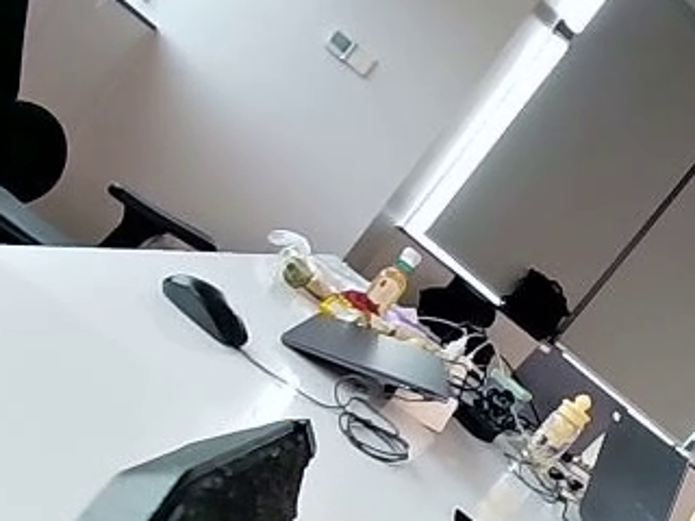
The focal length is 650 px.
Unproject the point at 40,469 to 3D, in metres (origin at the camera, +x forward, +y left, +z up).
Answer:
(0.377, 0.159, -0.112)

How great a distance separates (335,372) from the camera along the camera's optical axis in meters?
0.935

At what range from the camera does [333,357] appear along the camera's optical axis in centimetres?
90.8

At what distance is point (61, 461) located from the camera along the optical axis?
0.393m

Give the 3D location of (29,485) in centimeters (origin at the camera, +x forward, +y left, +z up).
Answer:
(36.0, 15.7, -11.5)

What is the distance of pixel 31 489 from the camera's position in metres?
0.357

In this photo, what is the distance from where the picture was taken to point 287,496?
0.092 metres

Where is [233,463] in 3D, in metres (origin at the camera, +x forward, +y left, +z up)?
(0.078, 0.013, -0.023)

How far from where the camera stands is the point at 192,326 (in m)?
0.743

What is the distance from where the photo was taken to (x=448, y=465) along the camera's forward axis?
88.4 centimetres

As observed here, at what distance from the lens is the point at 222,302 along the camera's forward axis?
77.6 cm

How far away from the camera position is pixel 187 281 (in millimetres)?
781
